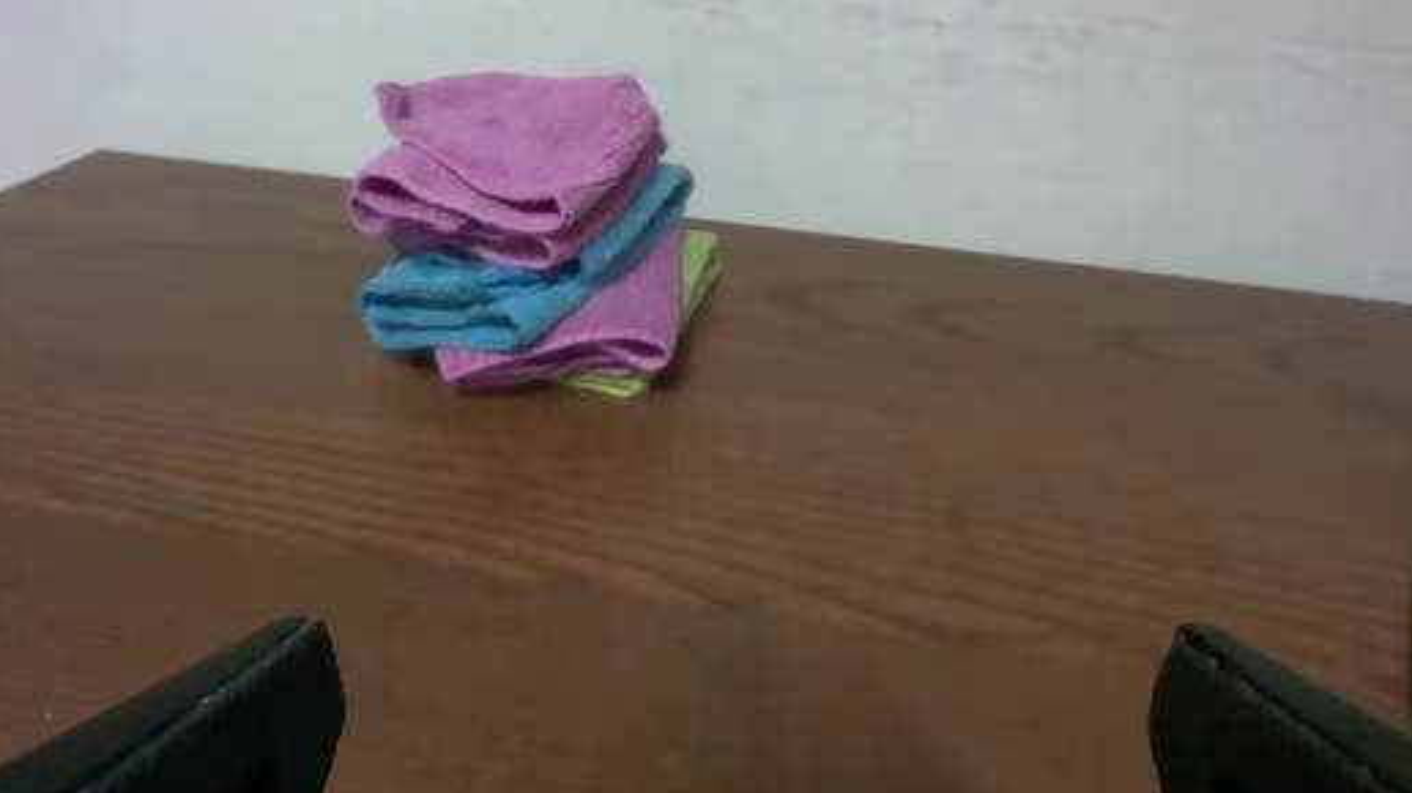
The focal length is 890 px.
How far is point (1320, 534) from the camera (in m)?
0.381
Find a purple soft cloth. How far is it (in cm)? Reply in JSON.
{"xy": [614, 337], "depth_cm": 40.8}
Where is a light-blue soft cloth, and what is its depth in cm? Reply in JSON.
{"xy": [450, 299], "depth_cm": 40.5}
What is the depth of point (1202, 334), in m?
0.536
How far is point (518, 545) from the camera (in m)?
0.345
